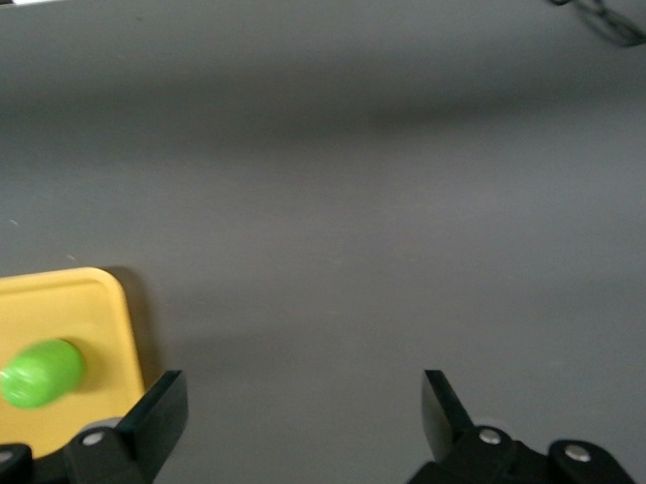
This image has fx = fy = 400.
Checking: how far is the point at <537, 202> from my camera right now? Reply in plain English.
Relative to the camera, the point at <537, 202> sits at a depth of 19.2 in.

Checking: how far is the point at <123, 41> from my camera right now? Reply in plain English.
Relative to the camera, the point at <123, 41> sits at a depth of 18.4 in.

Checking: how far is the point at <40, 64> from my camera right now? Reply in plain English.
Relative to the camera, the point at <40, 64> sits at a depth of 18.5 in.

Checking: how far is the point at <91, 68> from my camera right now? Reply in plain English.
Relative to the camera, the point at <91, 68> sits at a depth of 18.5 in.

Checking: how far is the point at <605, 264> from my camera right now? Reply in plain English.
Relative to the camera, the point at <605, 264> sits at a depth of 19.5 in.

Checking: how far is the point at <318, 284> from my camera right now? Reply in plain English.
Relative to the camera, the point at <318, 284> sits at a depth of 19.6 in.

